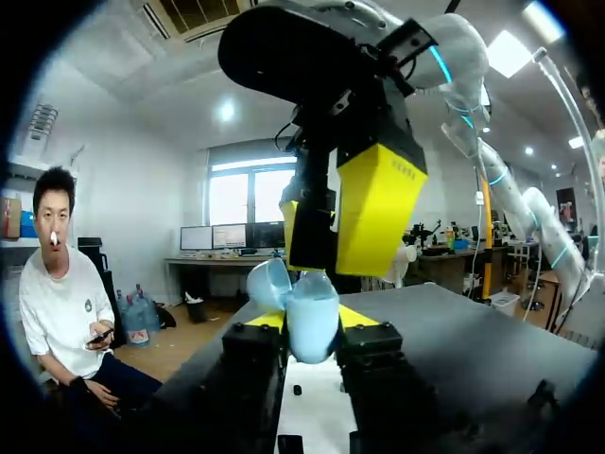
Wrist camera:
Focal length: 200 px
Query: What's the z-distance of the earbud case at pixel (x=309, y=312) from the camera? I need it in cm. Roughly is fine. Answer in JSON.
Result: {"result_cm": 7}
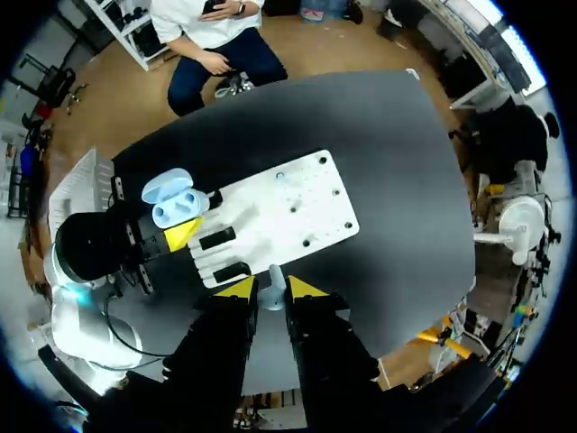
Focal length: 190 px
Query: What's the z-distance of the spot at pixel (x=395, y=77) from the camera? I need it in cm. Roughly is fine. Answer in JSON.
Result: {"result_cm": 34}
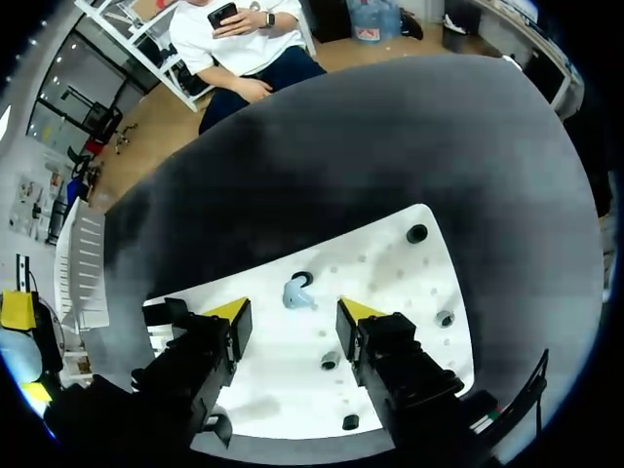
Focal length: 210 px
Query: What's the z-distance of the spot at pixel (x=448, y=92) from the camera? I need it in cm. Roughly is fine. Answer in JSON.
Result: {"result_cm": 14}
